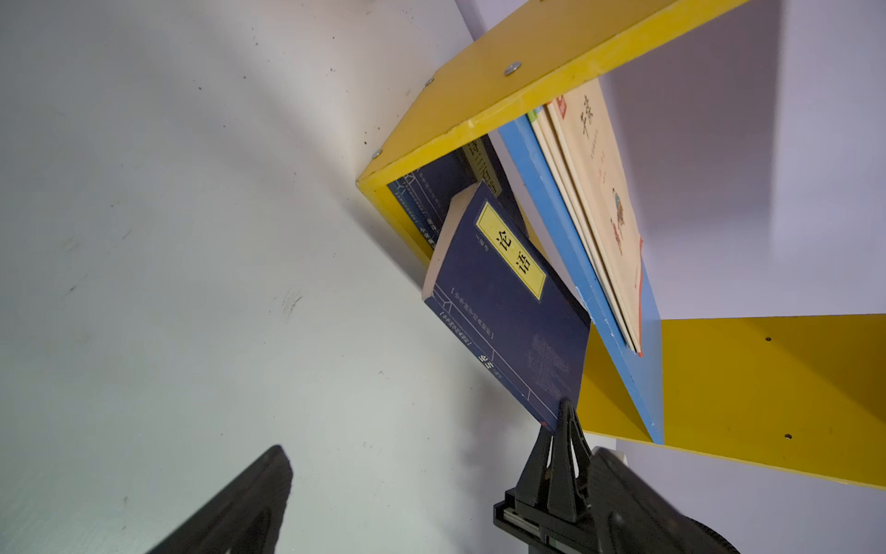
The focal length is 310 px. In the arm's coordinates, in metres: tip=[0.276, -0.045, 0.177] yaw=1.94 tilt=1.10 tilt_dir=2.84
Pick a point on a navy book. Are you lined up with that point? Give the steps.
Navy book: pixel (493, 289)
Spot straight below the gripper: (244, 424)
Offset right in the image ≈ 0.123 m
Offset up in the image ≈ 0.087 m
Image right, in the arm's axes = (cos(yaw), sin(yaw)) = (cos(1.94), sin(1.94)) = (-0.361, 0.933)
Image up, in the arm's axes = (-sin(yaw), cos(yaw)) = (-0.933, -0.361)
Move = offset right × image right + offset up × image up = 0.123 × (-0.361, 0.933) + 0.087 × (-0.933, -0.361) = (-0.126, 0.083) m
New position = tip + move = (0.276, -0.045) + (-0.126, 0.083) = (0.150, 0.038) m
Length of the move = √((-0.126)² + 0.083²) = 0.151 m
Lined up (within 0.02 m)? 0.151 ≥ 0.02, so no
